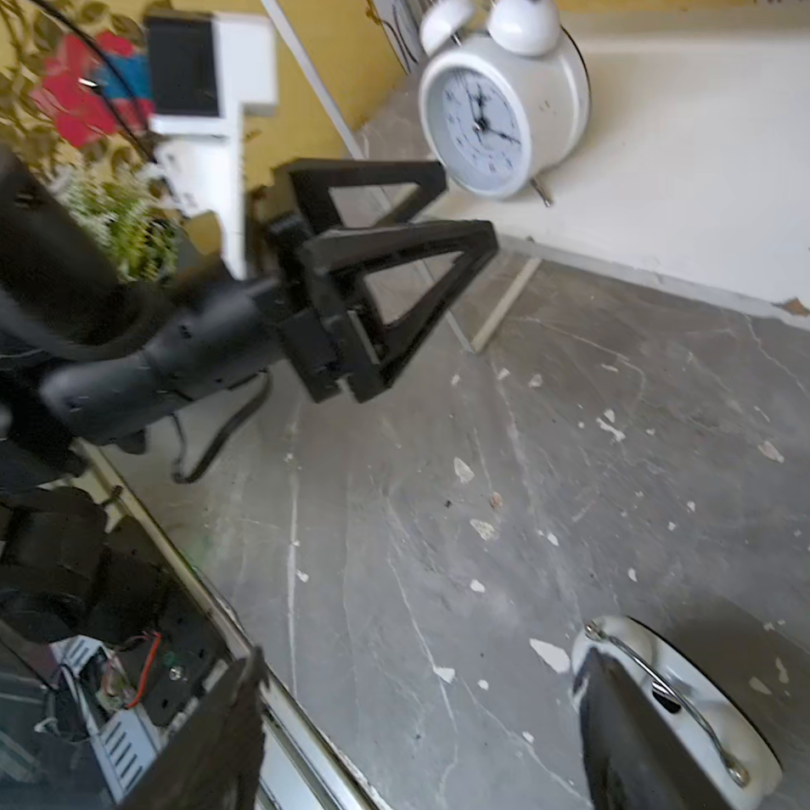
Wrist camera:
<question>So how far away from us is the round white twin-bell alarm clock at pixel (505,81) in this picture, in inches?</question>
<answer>10.6</answer>
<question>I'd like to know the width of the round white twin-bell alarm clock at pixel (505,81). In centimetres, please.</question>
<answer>8.7</answer>
